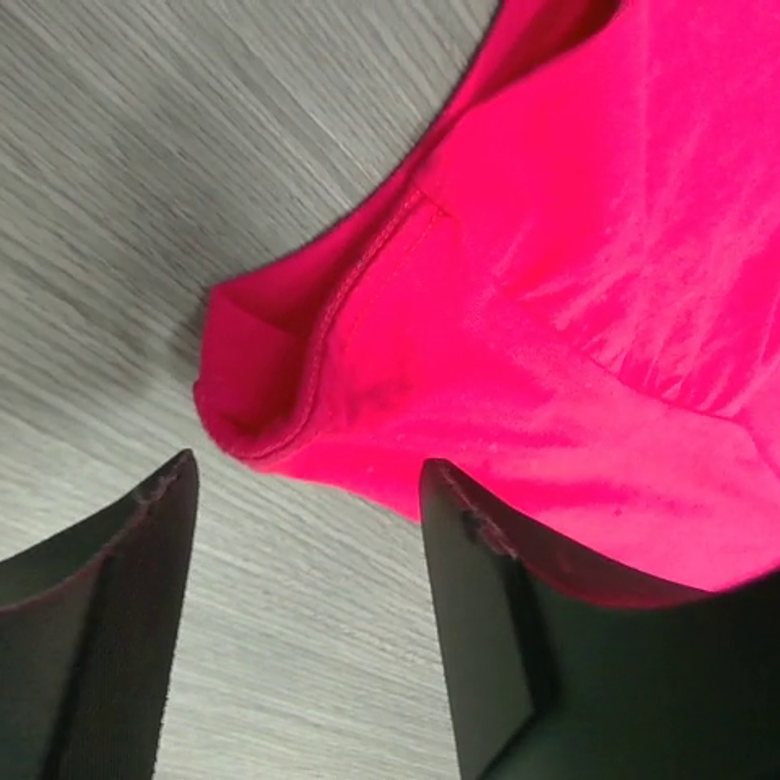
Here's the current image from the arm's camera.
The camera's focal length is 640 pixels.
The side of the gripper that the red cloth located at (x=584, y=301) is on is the right.
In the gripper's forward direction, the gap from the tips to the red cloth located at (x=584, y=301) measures 0.070 m.
